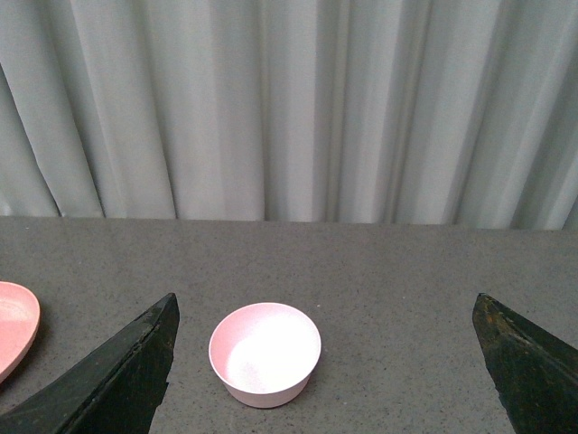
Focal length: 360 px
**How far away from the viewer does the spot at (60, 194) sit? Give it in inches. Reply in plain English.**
26.7 inches from the camera.

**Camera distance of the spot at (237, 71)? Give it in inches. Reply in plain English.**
I'd estimate 22.3 inches.

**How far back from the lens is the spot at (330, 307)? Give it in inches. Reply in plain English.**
The depth is 20.0 inches.

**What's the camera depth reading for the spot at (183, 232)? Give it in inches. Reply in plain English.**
Around 26.6 inches.

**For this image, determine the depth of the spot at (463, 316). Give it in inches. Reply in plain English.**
The camera is 19.4 inches from the spot at (463, 316).

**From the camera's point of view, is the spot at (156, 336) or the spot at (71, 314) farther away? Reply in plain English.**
The spot at (71, 314) is the more distant one.

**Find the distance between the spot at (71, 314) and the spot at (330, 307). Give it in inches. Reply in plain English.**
It comes to 14.2 inches.

